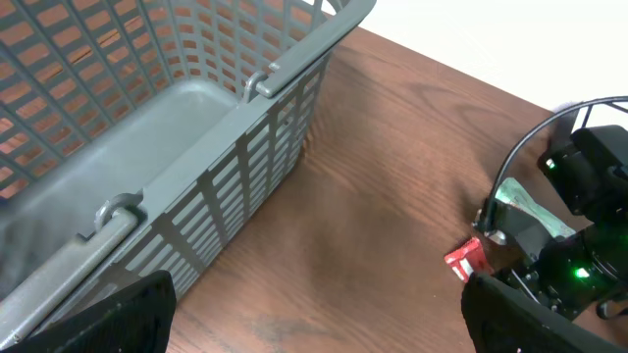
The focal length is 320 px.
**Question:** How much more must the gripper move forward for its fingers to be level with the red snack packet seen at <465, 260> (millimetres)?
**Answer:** I'd say 264 millimetres.

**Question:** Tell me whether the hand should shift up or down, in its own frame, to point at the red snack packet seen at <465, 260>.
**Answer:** The gripper should go down.

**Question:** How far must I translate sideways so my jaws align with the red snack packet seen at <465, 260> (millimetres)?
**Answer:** About 200 millimetres right, I think.

